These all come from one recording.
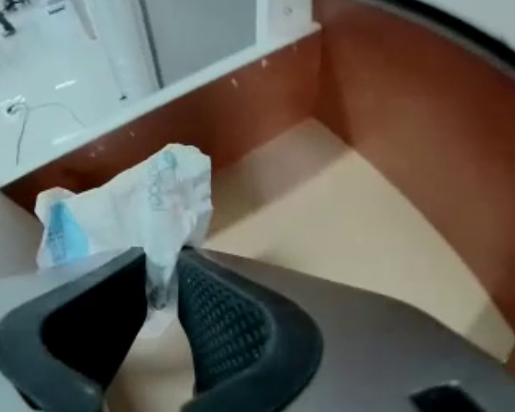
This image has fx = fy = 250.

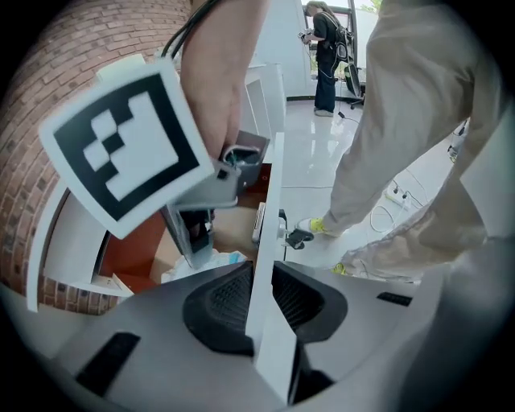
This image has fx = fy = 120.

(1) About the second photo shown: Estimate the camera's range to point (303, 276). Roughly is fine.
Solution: About 76mm
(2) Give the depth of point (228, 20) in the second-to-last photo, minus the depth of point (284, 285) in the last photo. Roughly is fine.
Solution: 386mm
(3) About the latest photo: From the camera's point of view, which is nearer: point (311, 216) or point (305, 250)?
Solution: Point (305, 250)
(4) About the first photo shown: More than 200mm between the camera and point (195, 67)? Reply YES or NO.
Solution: YES
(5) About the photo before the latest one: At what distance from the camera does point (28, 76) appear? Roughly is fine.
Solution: About 927mm
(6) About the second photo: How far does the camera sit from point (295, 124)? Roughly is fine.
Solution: About 1486mm
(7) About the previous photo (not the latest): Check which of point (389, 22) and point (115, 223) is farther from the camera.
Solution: Point (389, 22)
